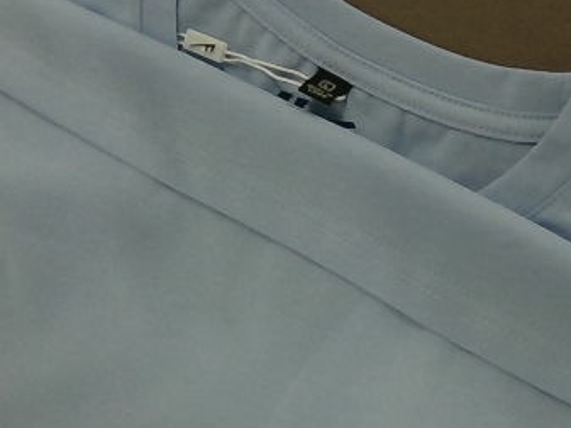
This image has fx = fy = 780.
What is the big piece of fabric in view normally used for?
Wearing on the upper body
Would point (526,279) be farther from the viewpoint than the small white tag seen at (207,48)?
No
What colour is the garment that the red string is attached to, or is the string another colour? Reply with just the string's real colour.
White
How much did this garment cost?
I can't tell its price from the photo.
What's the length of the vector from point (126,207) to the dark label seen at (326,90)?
9.5 centimetres
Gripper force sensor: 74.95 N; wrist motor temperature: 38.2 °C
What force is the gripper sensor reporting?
The gripper force sensor reads 74.95 N.
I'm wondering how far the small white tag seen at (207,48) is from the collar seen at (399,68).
7.7 centimetres
